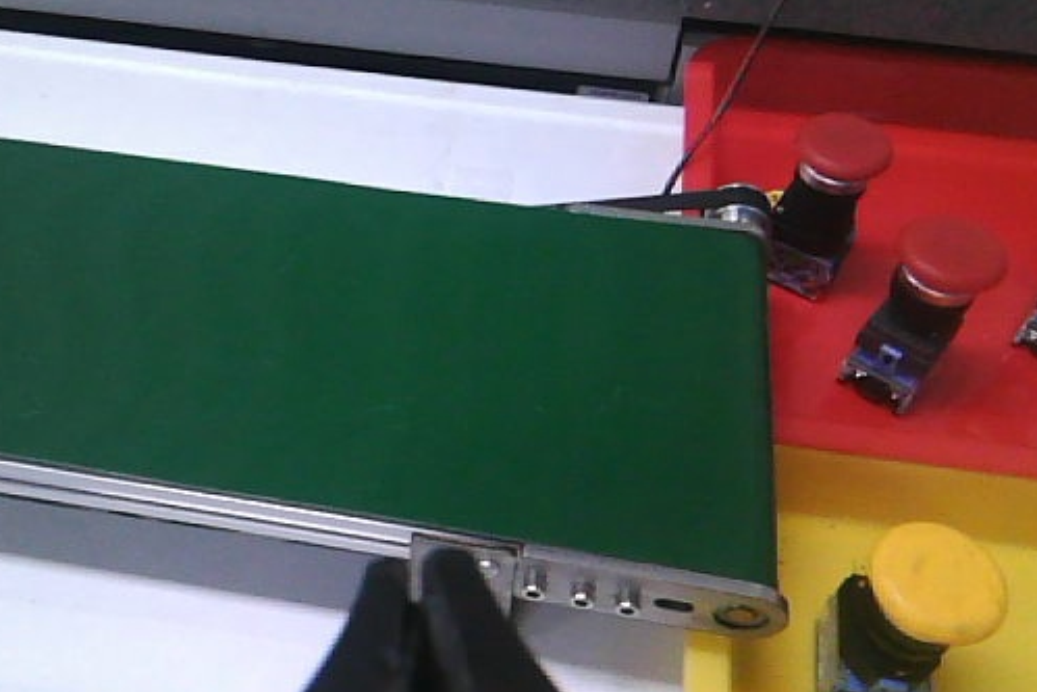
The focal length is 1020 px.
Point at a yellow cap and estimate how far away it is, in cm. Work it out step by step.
Position in the image: (938, 587)
Endpoints: (871, 583), (1004, 583)
Apparent span = 1004 - 871 = 133 px
Physical span: about 3.7 cm
Distance = focal length * physical span / apparent span = 1020 * 3.7 / 133 = 28.4 cm
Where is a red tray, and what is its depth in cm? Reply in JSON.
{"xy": [988, 131], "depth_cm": 52.6}
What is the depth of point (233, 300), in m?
0.37
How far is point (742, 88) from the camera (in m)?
0.54
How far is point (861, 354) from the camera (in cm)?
41.2
